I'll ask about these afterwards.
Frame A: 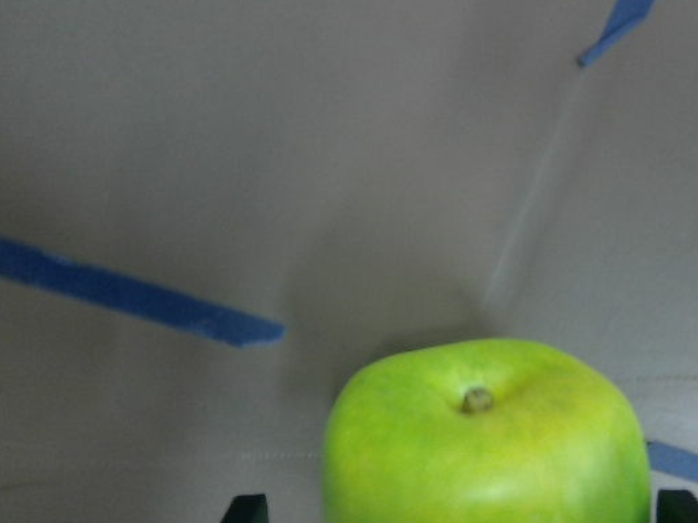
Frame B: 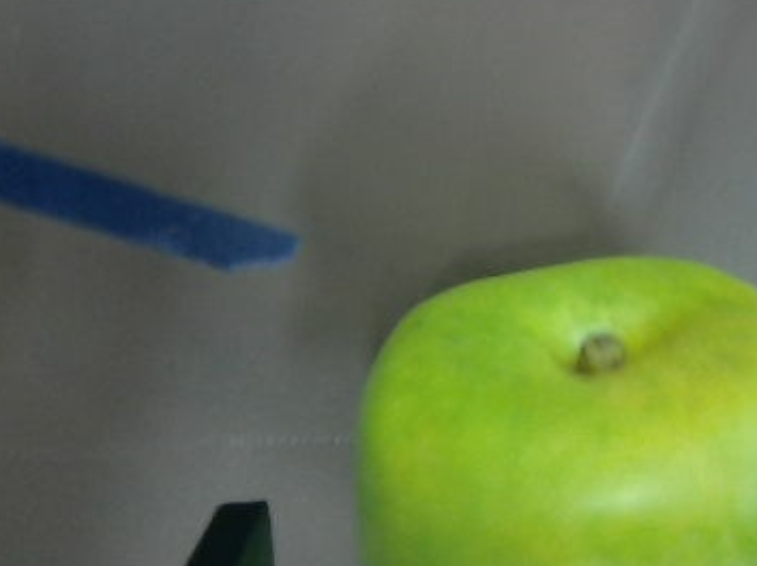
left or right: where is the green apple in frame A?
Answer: right
